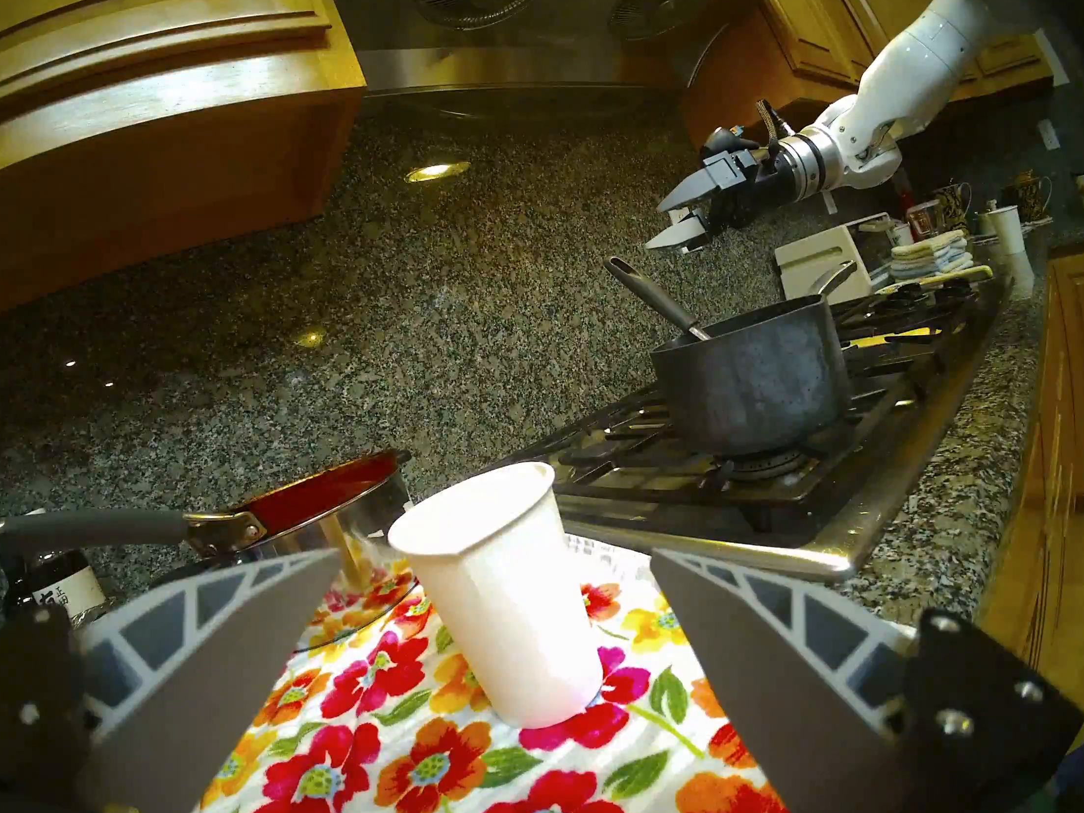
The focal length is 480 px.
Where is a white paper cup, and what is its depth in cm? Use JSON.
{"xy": [500, 589], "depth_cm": 18.9}
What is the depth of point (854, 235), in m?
1.03
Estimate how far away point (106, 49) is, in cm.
29.2
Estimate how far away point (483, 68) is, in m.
0.73
